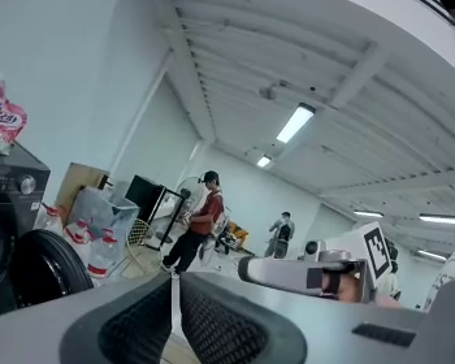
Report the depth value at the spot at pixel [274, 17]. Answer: The spot at pixel [274, 17] sits about 1.453 metres away.
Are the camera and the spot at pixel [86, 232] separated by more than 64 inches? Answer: no
